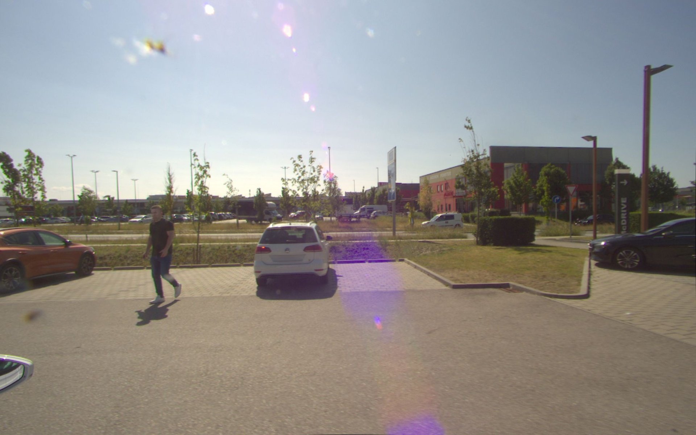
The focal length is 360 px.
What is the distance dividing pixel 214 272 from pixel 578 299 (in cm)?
956

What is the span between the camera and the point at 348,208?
2063 inches

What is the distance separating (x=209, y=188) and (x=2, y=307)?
10.9m

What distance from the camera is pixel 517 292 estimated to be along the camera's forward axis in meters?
7.45

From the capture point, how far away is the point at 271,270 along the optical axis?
302 inches

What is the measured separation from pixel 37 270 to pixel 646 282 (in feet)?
49.0

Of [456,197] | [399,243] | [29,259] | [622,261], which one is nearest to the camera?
[29,259]

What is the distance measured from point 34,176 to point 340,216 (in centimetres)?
3852

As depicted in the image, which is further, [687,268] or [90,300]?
[687,268]

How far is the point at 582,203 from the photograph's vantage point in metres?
64.2

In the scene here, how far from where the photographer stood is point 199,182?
55.8ft

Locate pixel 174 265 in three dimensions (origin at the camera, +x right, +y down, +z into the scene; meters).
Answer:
(-3.45, 0.78, 7.04)

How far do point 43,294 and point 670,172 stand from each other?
74.9 m

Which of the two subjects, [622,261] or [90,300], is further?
[622,261]

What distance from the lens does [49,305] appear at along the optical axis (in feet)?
22.4

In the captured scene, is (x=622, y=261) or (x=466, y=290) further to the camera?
(x=622, y=261)

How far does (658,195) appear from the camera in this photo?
5569 cm

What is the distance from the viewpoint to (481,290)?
7572mm

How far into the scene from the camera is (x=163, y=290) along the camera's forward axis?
7.01 m

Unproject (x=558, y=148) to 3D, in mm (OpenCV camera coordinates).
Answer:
(35514, -12348, 60164)

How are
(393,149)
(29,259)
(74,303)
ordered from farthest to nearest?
(393,149), (29,259), (74,303)

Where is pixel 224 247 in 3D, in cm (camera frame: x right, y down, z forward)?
(-698, 126, 2011)

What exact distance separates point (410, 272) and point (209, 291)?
546 cm
